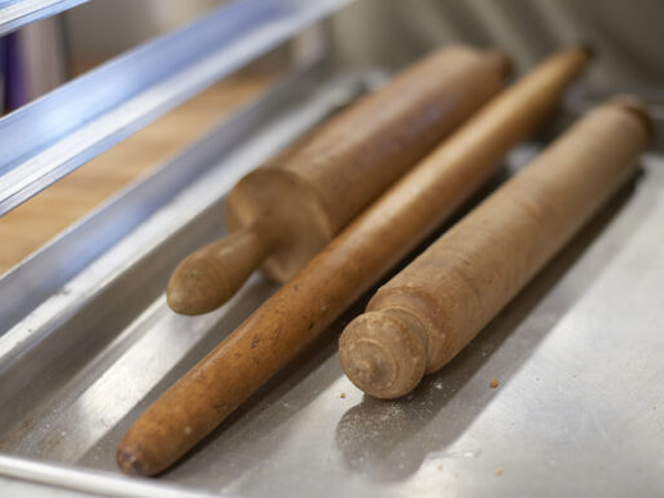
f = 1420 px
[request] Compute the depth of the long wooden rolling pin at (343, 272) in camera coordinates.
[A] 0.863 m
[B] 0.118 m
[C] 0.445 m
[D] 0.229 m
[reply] [A] 0.863 m
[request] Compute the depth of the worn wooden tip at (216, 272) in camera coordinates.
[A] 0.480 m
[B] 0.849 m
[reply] [B] 0.849 m
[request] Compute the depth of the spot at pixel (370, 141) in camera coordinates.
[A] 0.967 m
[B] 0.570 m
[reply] [A] 0.967 m
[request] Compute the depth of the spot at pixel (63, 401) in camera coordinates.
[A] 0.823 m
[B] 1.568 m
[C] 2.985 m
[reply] [A] 0.823 m
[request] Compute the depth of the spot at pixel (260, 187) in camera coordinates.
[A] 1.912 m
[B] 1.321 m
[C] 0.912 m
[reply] [C] 0.912 m
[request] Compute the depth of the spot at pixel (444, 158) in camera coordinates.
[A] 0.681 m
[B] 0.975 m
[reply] [B] 0.975 m
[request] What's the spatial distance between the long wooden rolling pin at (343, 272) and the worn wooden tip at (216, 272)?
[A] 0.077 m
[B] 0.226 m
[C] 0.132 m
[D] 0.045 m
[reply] [A] 0.077 m
